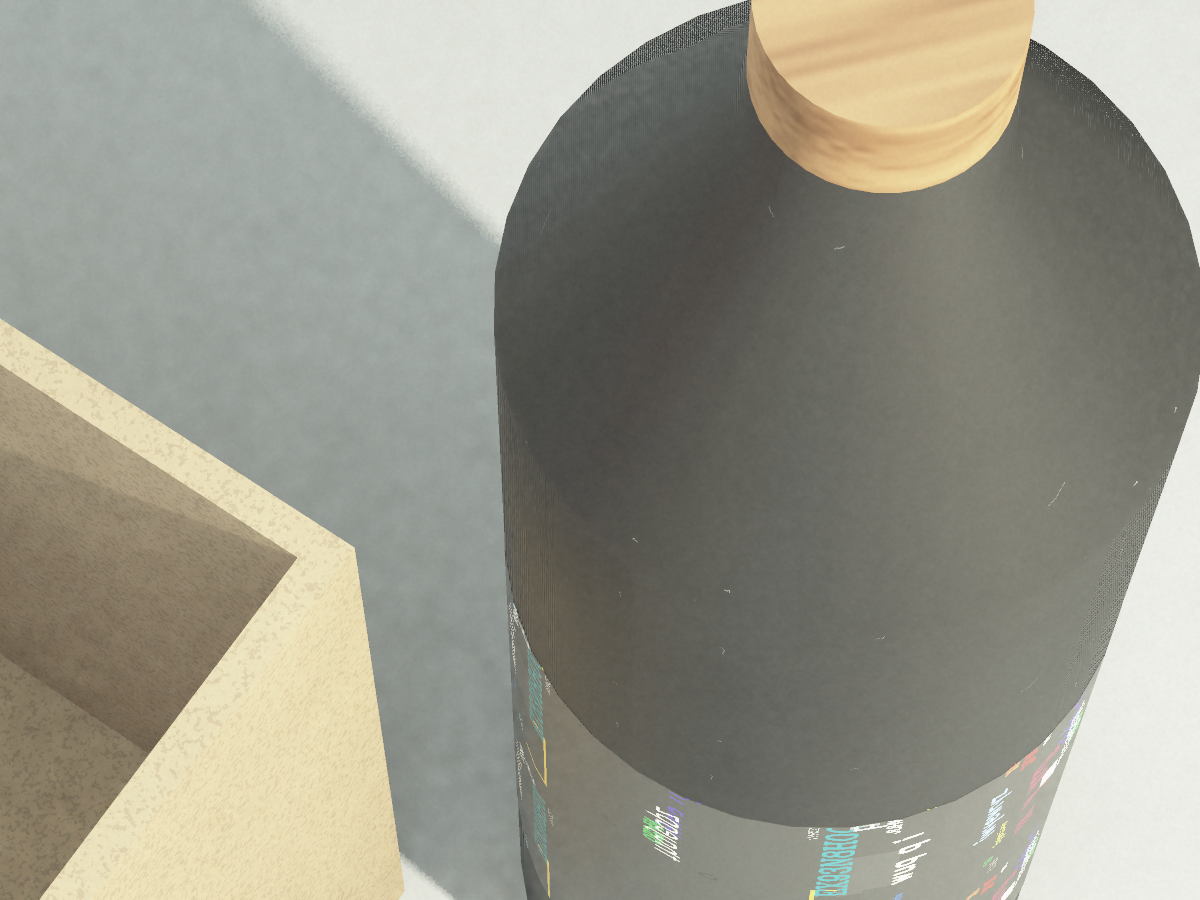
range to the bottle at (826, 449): 0.474 meters.
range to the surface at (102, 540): 0.620 meters.
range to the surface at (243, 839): 0.599 meters.
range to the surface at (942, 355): 0.466 meters.
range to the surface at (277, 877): 0.631 meters.
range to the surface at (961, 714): 0.528 meters.
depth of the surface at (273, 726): 0.578 meters.
